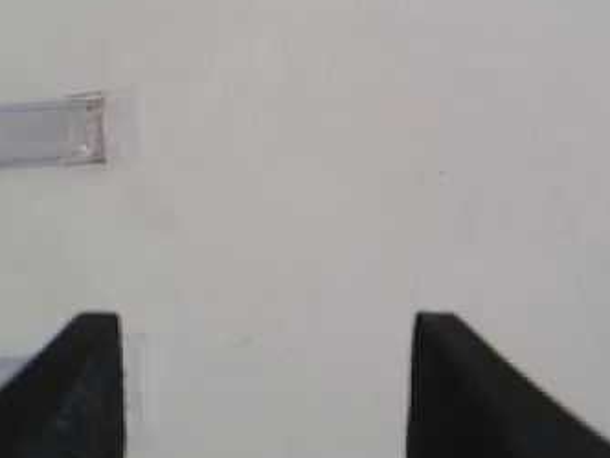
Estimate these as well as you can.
Please estimate how far the surface at <230, 238> lies from the surface at <318, 146>. Roughly is fine. Spell it out. -> Six centimetres.
Tell me the distance from the viewpoint to the surface at <21, 102>. Roughly is fine. Spell it out. -> Forty-one centimetres.
What's the range from the camera to the surface at <265, 278>? Roughly is fine. Spell it out. -> Thirty-seven centimetres.
How far does the surface at <96, 422> sit from the surface at <21, 102>? Roughly is fine. Spell it out. -> Thirty-four centimetres.
What depth does the camera see the surface at <423, 98> at? Roughly is fine. Spell it out. -> Forty-three centimetres.
